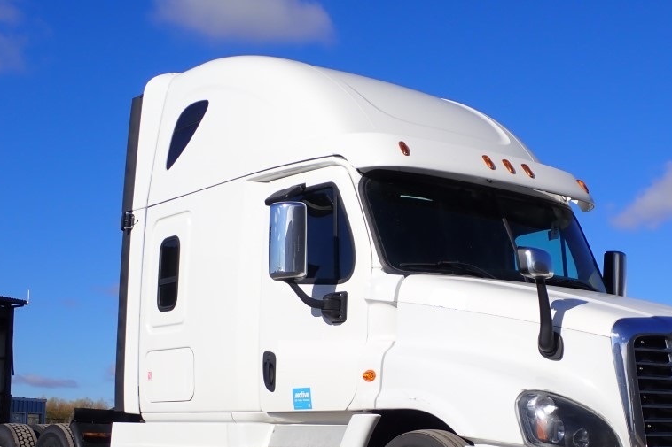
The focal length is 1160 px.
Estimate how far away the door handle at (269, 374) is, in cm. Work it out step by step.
Edge pixels: (269, 351), (269, 391)
Real size ≈ 27.5 cm
Size in the image = 391 − 351 = 40 px
Distance = focal length × real size / size in the image = 1160 × 27.5 / 40 = 797.5 cm
